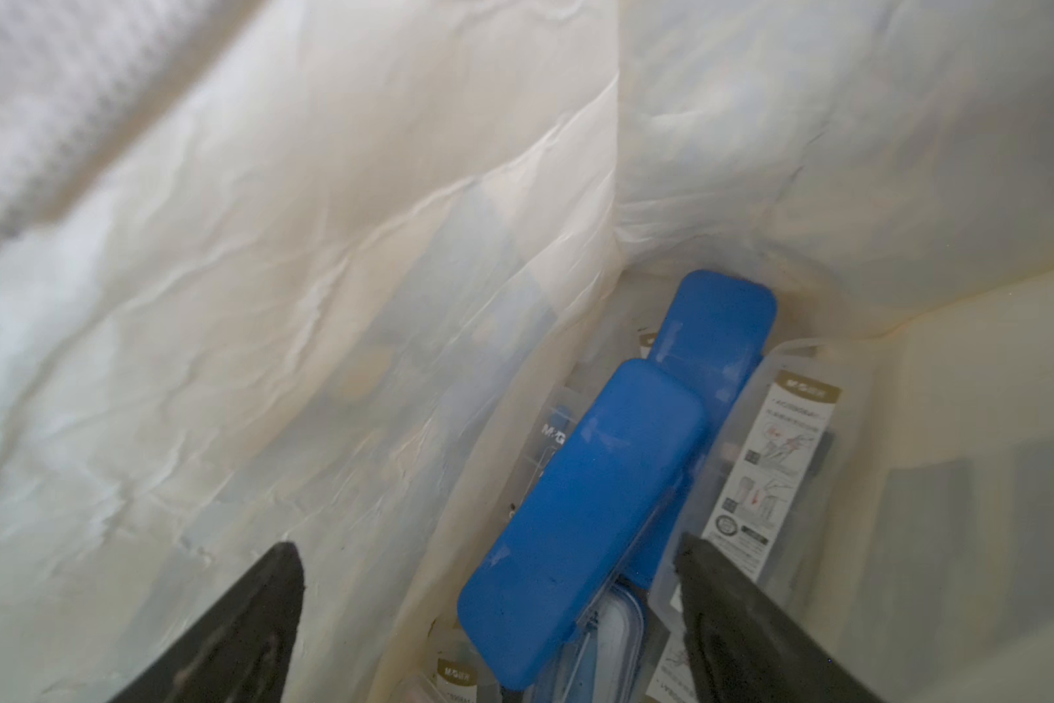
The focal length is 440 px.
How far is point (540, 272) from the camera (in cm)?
16.0
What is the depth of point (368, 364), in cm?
11.1
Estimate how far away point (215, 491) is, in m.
0.097
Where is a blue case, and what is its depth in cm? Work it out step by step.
Position in the image: (549, 567)
Edge pixels: (485, 660), (677, 380)
Apparent span = √((677 − 485)² + (660 − 380)²) = 340 px
Physical span ≈ 15.6 cm
Depth = focal length × physical span ÷ apparent span = 440 × 15.6 ÷ 340 = 20.2 cm
